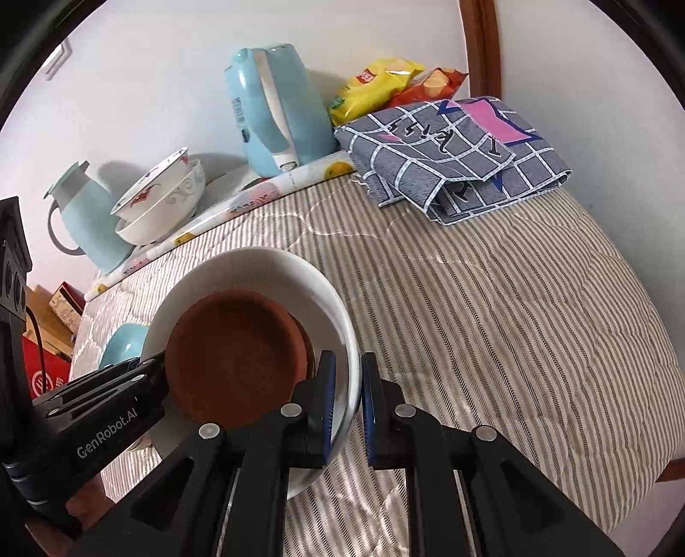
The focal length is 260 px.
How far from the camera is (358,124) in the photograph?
278 millimetres

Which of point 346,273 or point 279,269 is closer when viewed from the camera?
point 279,269

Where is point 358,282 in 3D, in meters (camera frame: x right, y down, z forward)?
(0.010, -0.009, 0.238)

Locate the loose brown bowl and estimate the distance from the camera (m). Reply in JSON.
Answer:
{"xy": [236, 356], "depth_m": 0.117}

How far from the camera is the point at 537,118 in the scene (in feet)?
1.05

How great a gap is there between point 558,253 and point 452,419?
0.649 ft

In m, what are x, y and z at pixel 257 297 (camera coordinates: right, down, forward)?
(-0.043, 0.002, 0.120)

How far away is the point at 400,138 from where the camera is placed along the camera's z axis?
10.67 inches

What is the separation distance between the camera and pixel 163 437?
0.308ft

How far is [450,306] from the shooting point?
20.5cm

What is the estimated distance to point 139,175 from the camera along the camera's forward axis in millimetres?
385

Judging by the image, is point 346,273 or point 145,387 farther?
point 346,273

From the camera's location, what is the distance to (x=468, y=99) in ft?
0.93

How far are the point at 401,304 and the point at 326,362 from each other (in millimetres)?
130

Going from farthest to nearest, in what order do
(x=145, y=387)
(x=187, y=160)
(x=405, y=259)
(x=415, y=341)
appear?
(x=187, y=160), (x=405, y=259), (x=415, y=341), (x=145, y=387)

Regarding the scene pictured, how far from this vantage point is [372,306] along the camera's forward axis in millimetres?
220

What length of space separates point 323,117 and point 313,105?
27 mm

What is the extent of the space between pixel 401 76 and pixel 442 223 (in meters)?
0.27
